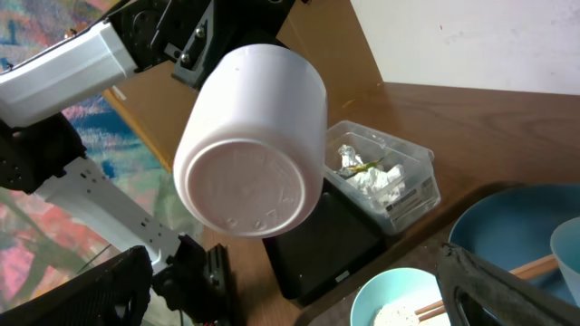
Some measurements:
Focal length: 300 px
(1) does the tool need to go right to center on the light blue cup at pixel (565, 241)
Solution: yes
(2) In this picture, how far from the camera is the large blue plate at pixel (504, 227)? Use a full sentence.
Solution: The distance from the camera to the large blue plate at pixel (504, 227) is 14.6 inches.
(3) gripper pushed 9.1 inches where it points... still short of the light blue cup at pixel (565, 241)?
Solution: no
(4) Quick one: lateral offset from the jaws to the large blue plate at pixel (504, 227)? Use a full sentence.
Solution: The sideways correction needed to align the end effector with the large blue plate at pixel (504, 227) is 10.9 inches right.
